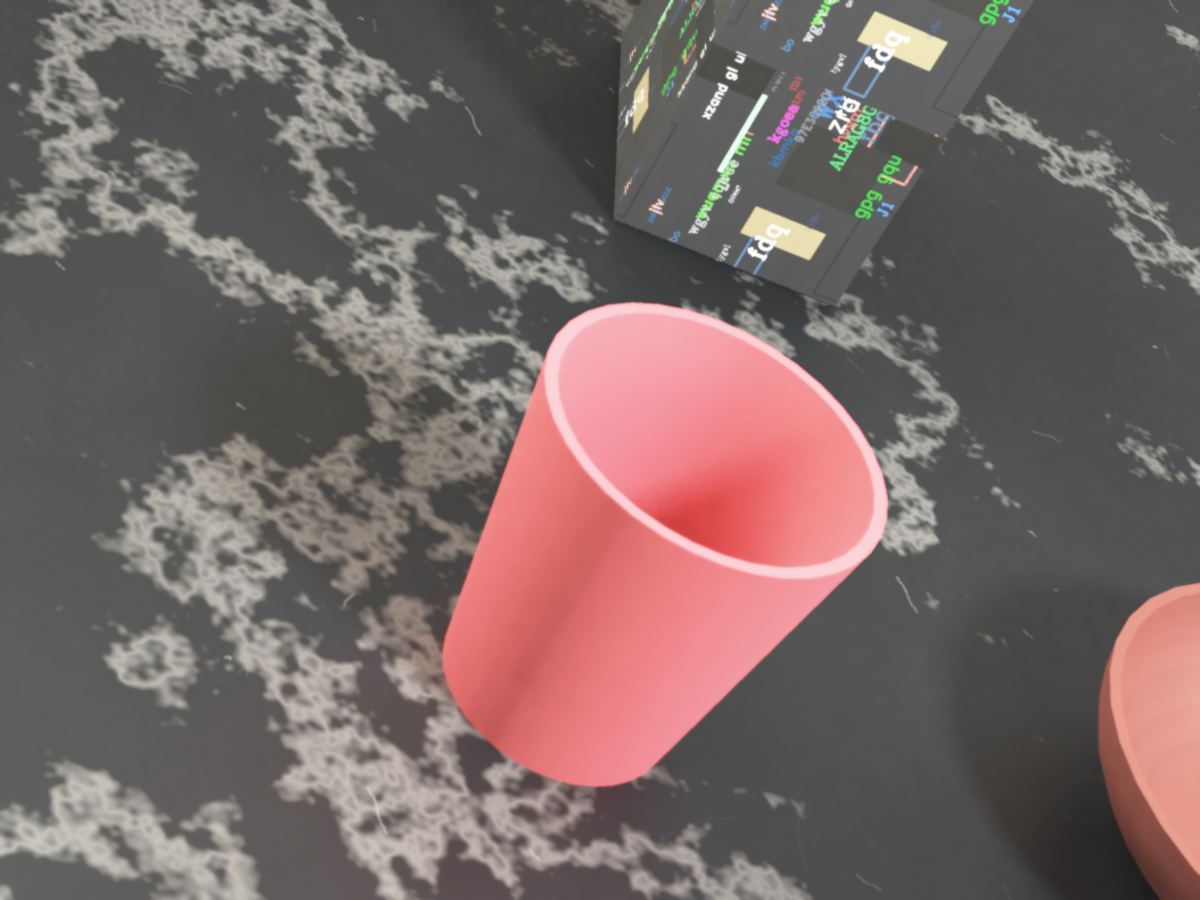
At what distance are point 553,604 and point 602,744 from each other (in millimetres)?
40

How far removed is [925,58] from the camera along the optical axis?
2.410 feet

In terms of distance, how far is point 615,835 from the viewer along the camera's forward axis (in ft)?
1.970

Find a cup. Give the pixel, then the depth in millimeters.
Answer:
(619, 594), 560 millimeters

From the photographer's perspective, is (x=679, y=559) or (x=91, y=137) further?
(x=91, y=137)

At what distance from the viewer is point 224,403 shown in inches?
25.43

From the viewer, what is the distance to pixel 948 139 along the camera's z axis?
88.9cm

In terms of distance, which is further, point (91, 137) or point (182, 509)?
point (91, 137)

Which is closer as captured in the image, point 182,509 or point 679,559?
point 679,559

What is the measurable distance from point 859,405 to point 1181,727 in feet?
0.410

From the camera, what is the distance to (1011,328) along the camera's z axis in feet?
2.698

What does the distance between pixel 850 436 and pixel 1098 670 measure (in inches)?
6.06

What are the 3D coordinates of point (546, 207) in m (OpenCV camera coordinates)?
(-0.015, -0.066, 0.762)

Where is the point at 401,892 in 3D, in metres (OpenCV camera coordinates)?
(-0.040, 0.089, 0.562)

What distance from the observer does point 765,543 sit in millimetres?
615

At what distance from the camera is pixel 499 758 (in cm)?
60.2

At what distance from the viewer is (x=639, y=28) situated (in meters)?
0.824

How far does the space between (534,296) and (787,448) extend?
0.138 m
